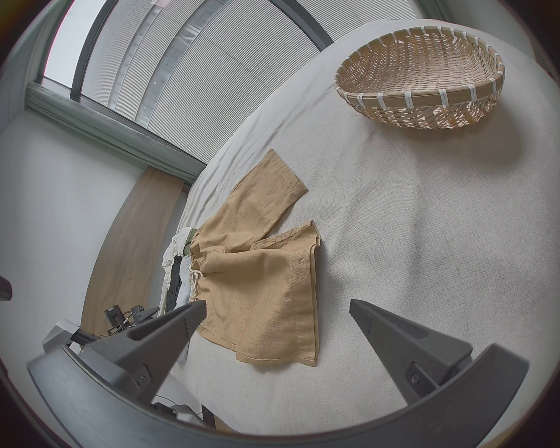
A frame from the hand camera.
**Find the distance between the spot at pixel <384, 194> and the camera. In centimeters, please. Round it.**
The camera is 16 centimeters from the spot at pixel <384, 194>.

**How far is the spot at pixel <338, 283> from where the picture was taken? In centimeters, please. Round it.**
17 centimeters, roughly.

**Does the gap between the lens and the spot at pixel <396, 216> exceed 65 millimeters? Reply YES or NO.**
YES

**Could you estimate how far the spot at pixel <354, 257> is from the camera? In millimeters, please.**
It's 166 millimeters away.

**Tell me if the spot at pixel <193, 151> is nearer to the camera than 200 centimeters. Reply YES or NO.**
YES

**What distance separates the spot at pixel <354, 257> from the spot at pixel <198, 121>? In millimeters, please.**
Estimated: 1434 millimeters.

